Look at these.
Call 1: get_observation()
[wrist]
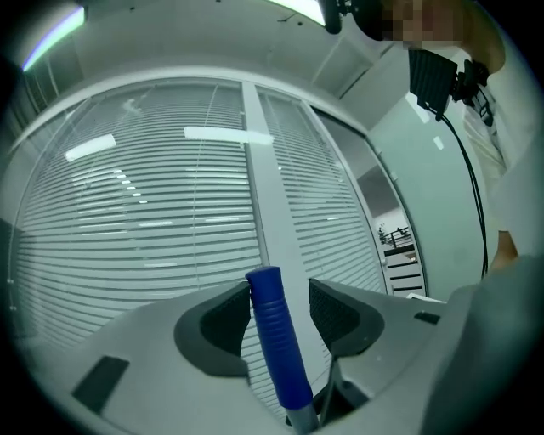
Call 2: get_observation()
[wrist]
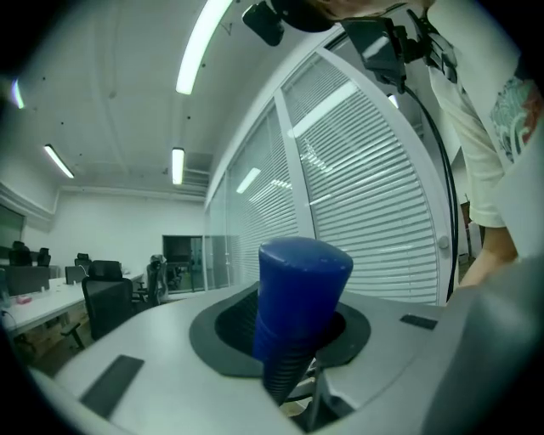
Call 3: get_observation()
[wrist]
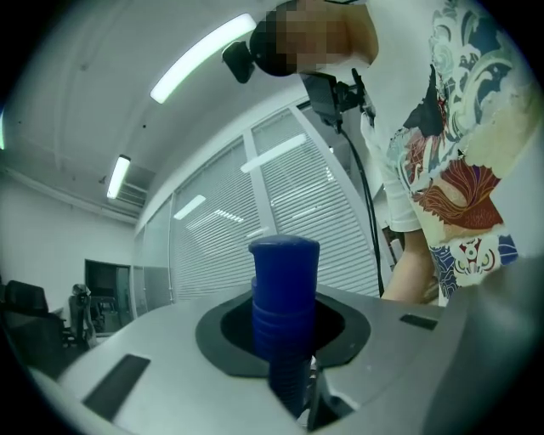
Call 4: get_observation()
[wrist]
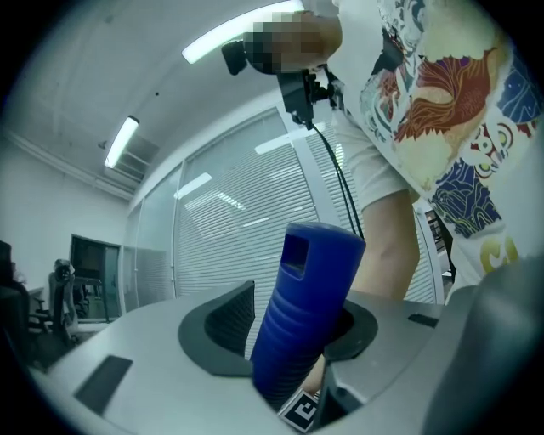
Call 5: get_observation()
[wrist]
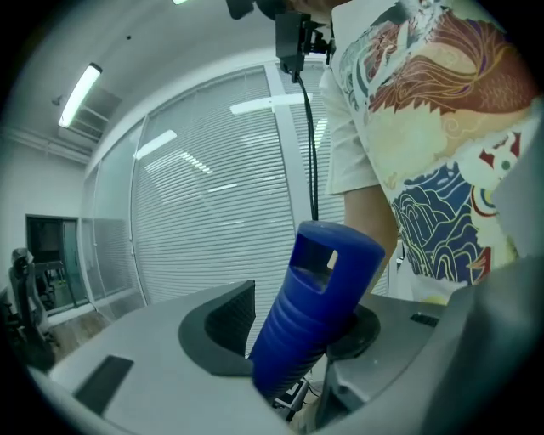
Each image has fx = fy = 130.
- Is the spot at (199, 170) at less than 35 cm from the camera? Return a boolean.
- false
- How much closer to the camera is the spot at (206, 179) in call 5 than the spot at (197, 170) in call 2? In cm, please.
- 213.0 cm
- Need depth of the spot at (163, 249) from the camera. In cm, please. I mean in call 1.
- 23.4 cm
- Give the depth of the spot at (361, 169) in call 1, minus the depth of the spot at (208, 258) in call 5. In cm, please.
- 104.1 cm
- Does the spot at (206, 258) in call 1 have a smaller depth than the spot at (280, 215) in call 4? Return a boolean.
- true
